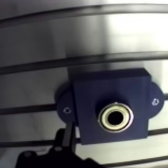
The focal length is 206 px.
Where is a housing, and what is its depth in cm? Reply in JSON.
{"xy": [94, 88], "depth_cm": 19.3}
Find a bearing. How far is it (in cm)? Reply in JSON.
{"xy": [116, 105], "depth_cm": 19.5}
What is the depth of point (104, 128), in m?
0.20
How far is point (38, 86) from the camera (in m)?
0.21
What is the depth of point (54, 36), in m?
0.19
